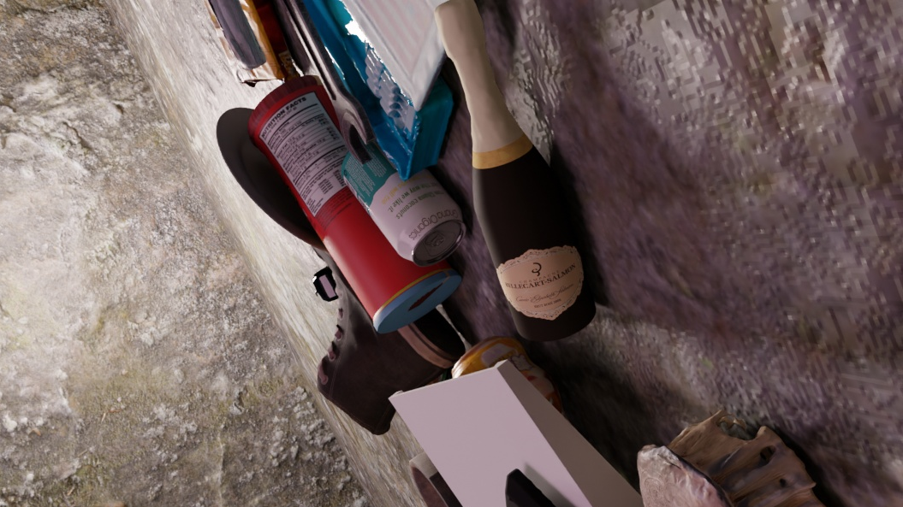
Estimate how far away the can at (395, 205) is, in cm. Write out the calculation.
Edges: (369, 146), (450, 255)
Physical size parallel to the image plane ≈ 10.0 cm
Apparent size = sqrt((450 - 369)^2 + (255 - 146)^2) = 136 px
Focal length ≈ 790 px
Depth = focal length * physical size / apparent size = 790 * 10.0 / 136 = 58.1 cm
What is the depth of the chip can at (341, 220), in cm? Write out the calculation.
Edges: (265, 96), (424, 316)
Physical size parallel to the image plane ≈ 22.9 cm
Apparent size = sqrt((424 - 265)^2 + (316 - 96)^2) = 271 px
Depth = focal length * physical size / apparent size = 790 * 22.9 / 271 = 66.8 cm
